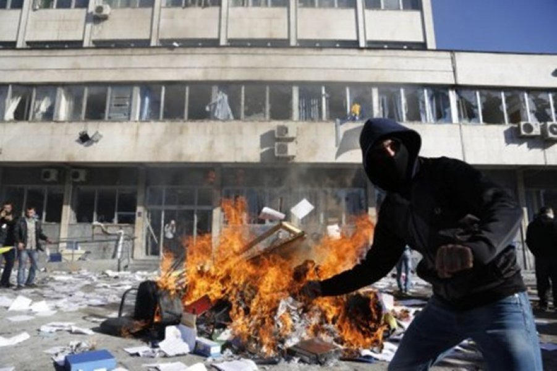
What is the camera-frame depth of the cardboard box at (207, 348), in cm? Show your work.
Edge pixels: (194, 344), (221, 350)
Physical span across the line of sight ≈ 33.9 cm
Span in pixels = √((221 - 194)² + (350 - 344)²) = 28 px
Focal length ≈ 370 px
Distance = focal length × physical span / span in pixels = 370 × 33.9 / 28 = 448.0 cm
